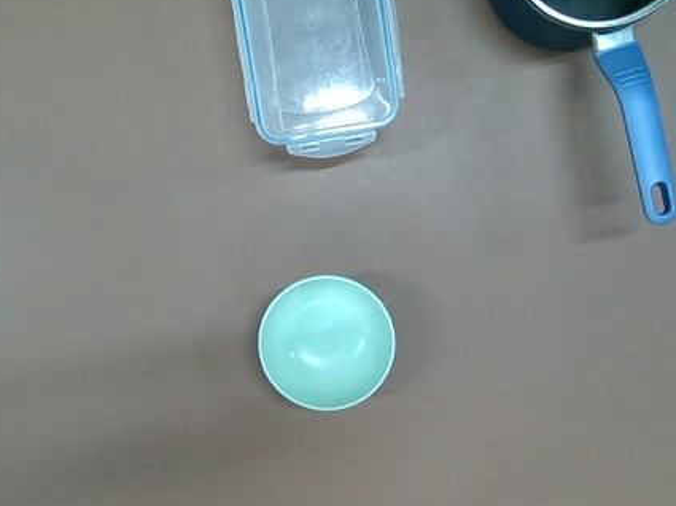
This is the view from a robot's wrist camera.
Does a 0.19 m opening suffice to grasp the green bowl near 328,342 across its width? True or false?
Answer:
true
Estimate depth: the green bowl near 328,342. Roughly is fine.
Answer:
64 cm
